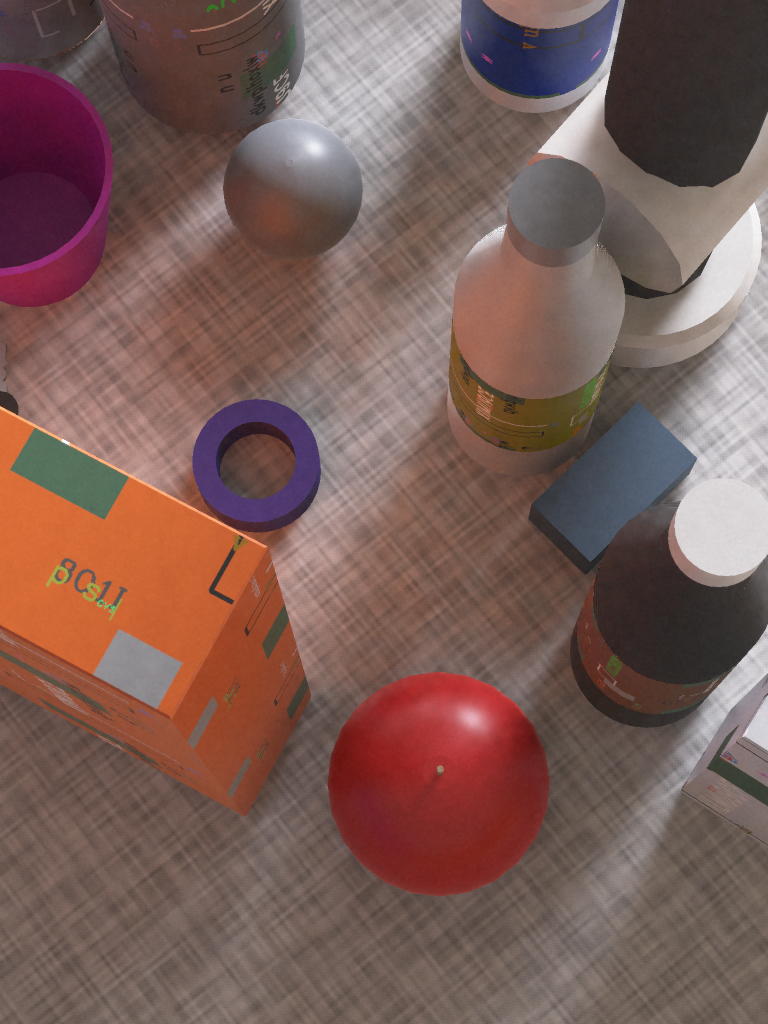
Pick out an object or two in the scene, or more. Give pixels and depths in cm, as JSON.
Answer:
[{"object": "ball", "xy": [293, 189], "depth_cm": 88.1}]

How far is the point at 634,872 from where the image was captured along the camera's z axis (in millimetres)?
874

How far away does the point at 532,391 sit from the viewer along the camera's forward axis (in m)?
0.79

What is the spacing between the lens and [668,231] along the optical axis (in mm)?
772

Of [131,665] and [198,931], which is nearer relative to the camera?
[131,665]

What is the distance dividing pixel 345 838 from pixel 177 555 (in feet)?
0.81

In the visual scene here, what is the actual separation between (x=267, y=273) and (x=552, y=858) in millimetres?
267

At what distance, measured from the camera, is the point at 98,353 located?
92.4cm

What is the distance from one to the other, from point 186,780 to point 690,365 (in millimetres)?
268

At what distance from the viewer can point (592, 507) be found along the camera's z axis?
0.88m

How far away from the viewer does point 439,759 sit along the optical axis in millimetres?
807

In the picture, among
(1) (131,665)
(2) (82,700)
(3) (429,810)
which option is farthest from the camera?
(3) (429,810)

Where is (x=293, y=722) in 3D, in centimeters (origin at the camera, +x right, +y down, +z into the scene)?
(-3.5, 8.3, 87.6)

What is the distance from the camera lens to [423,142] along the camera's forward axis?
94.3cm

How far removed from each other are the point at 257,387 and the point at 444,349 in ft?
0.26

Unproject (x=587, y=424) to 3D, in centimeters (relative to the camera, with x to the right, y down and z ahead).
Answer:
(8.0, -3.5, 88.1)

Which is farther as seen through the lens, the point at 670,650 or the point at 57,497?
the point at 670,650

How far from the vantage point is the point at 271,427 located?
901 millimetres
